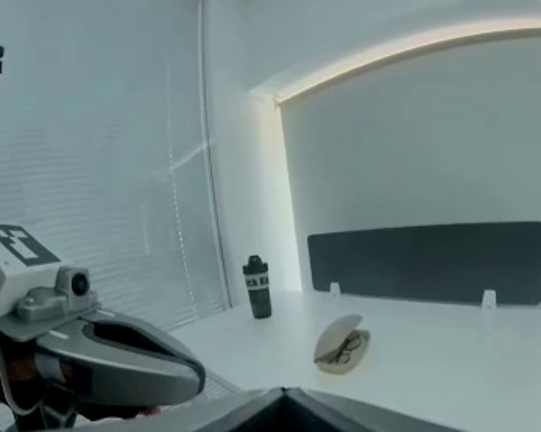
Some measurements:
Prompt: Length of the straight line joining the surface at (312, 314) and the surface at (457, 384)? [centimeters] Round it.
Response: 49 centimeters

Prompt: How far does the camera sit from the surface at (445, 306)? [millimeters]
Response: 576 millimeters

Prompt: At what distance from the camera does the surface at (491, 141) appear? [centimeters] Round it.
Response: 64 centimeters

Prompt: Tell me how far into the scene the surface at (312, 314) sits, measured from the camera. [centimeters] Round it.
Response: 71 centimeters

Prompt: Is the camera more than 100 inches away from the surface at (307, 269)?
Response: no

